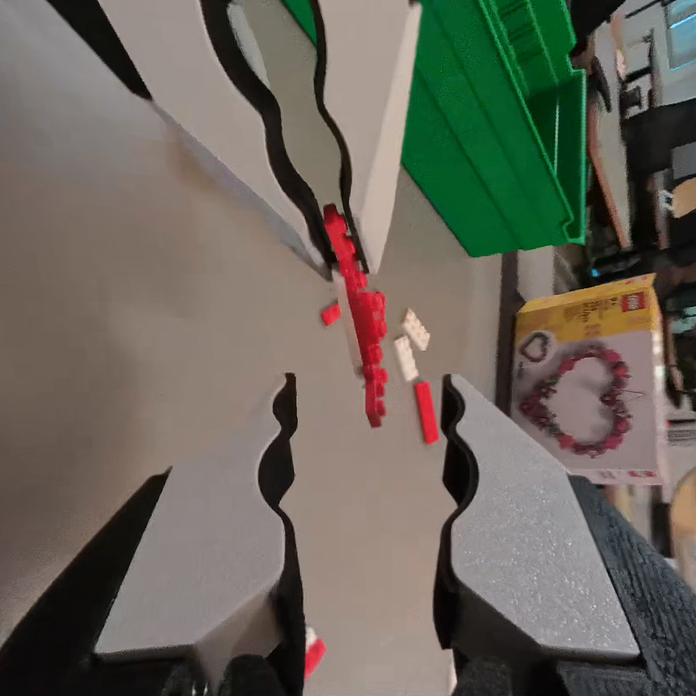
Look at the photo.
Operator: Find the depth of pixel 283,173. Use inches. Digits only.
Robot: 5.1
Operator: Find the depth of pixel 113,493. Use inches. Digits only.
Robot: 6.9
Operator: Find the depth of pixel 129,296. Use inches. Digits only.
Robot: 7.8
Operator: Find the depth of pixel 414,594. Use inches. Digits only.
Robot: 12.1
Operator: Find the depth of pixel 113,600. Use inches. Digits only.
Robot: 2.6
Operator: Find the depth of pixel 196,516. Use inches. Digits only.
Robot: 3.2
